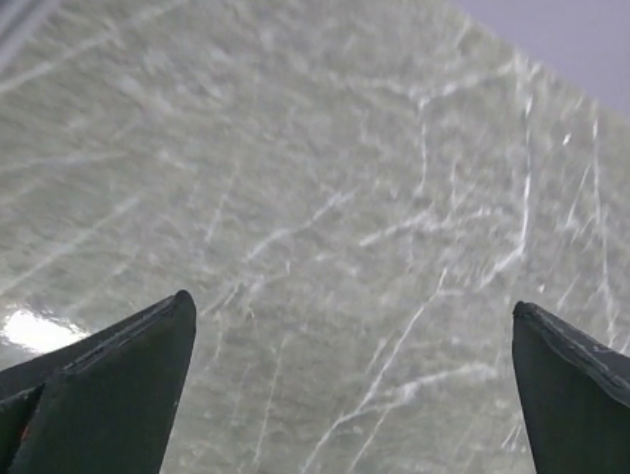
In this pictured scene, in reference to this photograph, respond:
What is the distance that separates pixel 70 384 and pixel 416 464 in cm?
41.1

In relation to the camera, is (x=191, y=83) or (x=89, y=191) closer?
(x=89, y=191)

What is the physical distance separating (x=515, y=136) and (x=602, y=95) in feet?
0.538

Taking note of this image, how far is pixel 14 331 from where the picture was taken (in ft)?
1.311

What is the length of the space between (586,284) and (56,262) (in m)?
0.494

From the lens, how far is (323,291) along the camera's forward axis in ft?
1.580

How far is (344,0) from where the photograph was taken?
1.999 ft

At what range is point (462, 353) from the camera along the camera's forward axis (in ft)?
1.652

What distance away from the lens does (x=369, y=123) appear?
1.842ft

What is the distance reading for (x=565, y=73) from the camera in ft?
2.237

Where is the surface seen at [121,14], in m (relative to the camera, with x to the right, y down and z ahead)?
(-0.165, -0.191, 0.514)

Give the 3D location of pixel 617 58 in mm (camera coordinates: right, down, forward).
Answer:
(352, -209, 639)

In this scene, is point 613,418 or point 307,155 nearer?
point 613,418

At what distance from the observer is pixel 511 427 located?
1.617 ft

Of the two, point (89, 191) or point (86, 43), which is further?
point (86, 43)

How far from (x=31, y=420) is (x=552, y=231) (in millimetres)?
588

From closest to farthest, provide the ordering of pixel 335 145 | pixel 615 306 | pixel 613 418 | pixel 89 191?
pixel 613 418
pixel 89 191
pixel 335 145
pixel 615 306

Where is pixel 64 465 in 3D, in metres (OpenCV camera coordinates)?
(-0.039, 0.035, 0.093)

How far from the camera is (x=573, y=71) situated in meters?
0.677

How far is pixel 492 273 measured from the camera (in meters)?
0.546

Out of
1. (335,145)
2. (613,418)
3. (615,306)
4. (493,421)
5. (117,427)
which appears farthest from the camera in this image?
(615,306)

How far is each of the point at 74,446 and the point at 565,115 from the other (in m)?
0.687

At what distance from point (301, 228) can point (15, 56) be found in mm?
258
